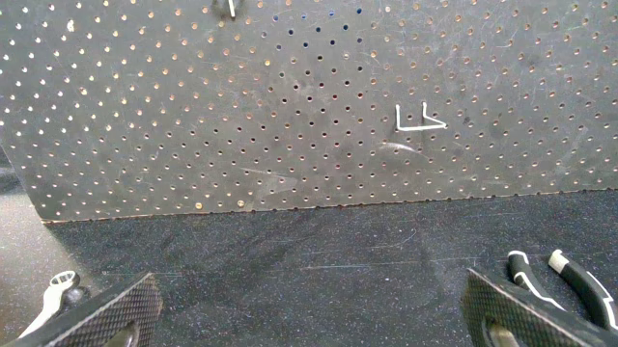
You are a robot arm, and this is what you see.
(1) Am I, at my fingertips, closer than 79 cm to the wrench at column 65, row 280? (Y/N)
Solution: Y
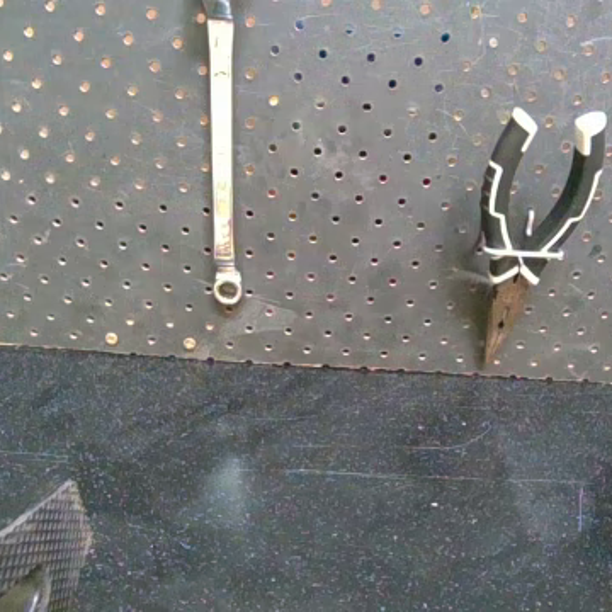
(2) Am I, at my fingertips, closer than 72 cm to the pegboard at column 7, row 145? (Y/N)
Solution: Y
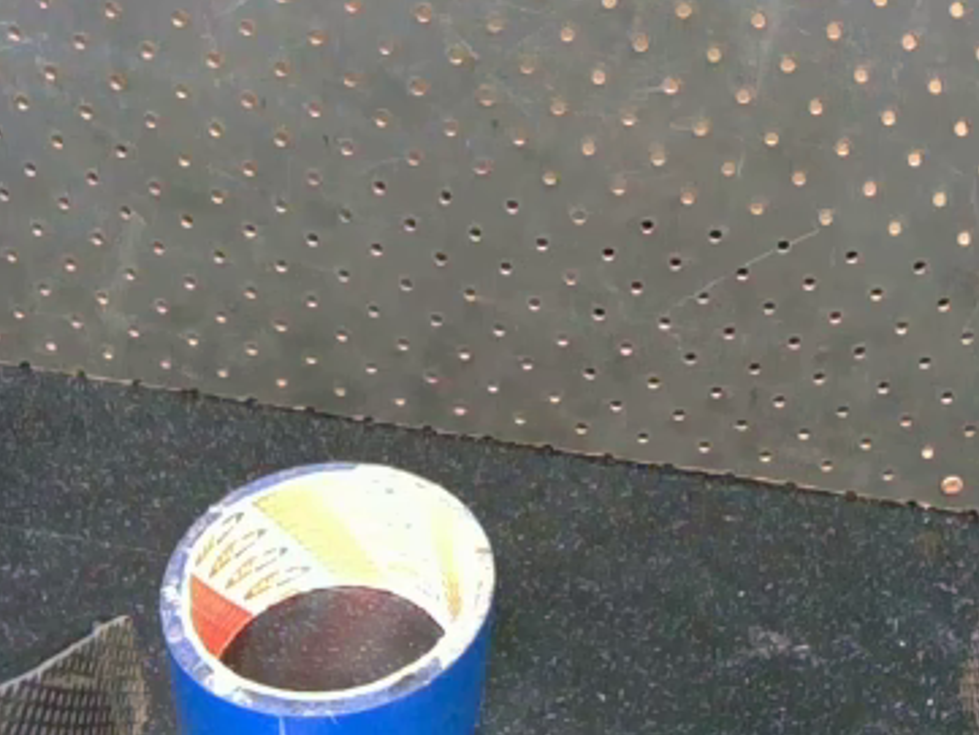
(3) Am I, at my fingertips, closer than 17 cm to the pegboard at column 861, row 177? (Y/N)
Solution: N
